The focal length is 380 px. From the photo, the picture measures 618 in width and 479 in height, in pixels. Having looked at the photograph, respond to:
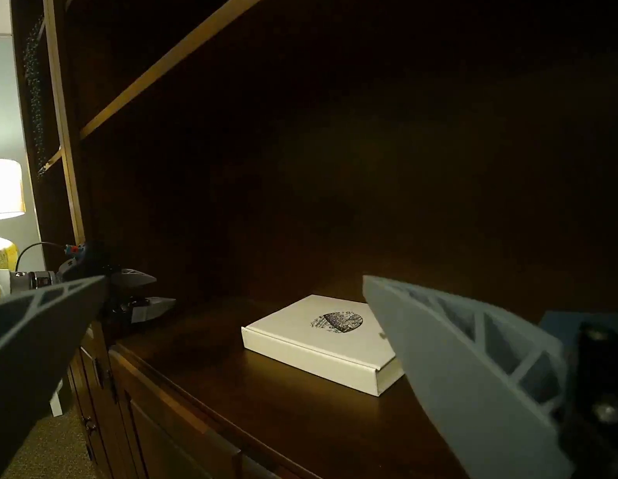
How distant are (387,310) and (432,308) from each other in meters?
0.016

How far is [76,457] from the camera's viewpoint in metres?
1.465

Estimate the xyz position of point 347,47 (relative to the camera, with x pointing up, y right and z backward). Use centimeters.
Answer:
(22.5, 5.1, -42.9)

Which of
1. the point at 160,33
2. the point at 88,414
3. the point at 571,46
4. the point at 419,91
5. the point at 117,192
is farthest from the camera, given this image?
the point at 88,414

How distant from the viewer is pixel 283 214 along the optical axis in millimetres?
704

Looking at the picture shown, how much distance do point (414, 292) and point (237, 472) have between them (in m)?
0.370

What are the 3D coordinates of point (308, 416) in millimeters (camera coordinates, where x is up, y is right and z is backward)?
(-185, 2, -409)

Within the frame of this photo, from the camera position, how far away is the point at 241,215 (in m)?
0.796

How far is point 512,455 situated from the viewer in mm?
67

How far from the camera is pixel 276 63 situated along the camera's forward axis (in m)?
0.429

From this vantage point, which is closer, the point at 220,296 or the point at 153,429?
the point at 153,429

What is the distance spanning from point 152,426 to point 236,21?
566 mm

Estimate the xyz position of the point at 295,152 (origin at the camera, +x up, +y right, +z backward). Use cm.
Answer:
(14.8, -1.8, -64.9)

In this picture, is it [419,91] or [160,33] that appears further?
[160,33]

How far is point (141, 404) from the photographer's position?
572 millimetres

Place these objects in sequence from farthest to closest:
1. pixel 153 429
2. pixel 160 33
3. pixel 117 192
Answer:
1. pixel 160 33
2. pixel 117 192
3. pixel 153 429

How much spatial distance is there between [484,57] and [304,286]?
462 mm

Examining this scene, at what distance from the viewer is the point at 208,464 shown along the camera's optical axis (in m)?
0.428

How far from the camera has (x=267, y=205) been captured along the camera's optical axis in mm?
729

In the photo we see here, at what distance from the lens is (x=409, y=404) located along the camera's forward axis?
0.409 metres

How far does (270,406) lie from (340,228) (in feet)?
0.953

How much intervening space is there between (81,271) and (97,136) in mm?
272
